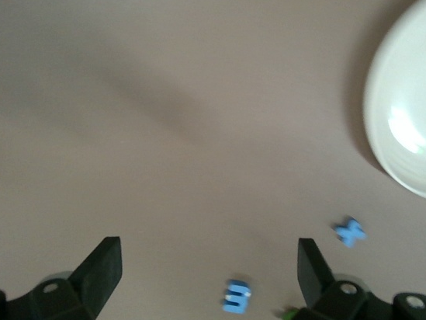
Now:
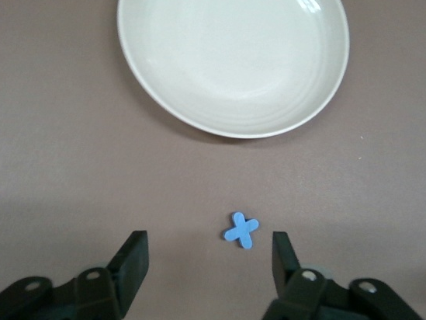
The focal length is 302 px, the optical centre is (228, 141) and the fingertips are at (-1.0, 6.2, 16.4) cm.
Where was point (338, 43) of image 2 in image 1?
out of view
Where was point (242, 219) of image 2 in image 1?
[355, 227]
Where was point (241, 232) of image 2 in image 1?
[349, 235]
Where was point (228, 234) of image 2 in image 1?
[339, 229]
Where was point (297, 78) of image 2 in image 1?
out of view
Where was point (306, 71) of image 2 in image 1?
out of view
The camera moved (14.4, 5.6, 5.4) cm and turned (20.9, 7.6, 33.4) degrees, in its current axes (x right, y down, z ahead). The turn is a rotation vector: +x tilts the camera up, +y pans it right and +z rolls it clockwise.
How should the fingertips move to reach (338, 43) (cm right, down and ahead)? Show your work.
Same point in image 1: out of view, so can't triangulate
Estimated depth ~ 27.2 cm
Right of the camera = (x - centre x) * depth / focal length = (338 - 228) * 27.2 / 302 = 9.9 cm
Down from the camera = (y - centre y) * depth / focal length = (43 - 141) * 27.2 / 302 = -8.8 cm
From the fingertips = (right, down, depth) - fingertips = (9.9, -8.8, 27.2) - (-1.0, 6.2, 16.4) = (10.9, -15.0, 10.8) cm
Between the fingers? no
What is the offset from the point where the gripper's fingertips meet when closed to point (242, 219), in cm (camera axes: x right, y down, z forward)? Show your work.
Same point in image 1: (355, 227)
Lens distortion: small
Without the rotation = (355, 227) rotated by (-20.9, -7.6, -33.4) degrees = (385, 263)
Disparity in x = 385 - 242 = 143 px
Pixels from centre = 385 - 228 = 157 px
Depth = (focal length * move right - pixels from centre * move ahead) / disparity = (302 * 14.4 - 157 * 5.4) / 143 = (4348.8 - 847.8) / 143 = 3501 / 143 = 24.5 cm
Right of the camera = (x - centre x) * depth / focal length = (242 - 228) * 24.5 / 302 = 1.1 cm
Down from the camera = (y - centre y) * depth / focal length = (219 - 141) * 24.5 / 302 = 6.3 cm
From the fingertips = (right, down, depth) - fingertips = (1.1, 6.3, 24.5) - (-1.0, 6.2, 16.4) = (2.1, 0.1, 8.1) cm
Between the fingers? no
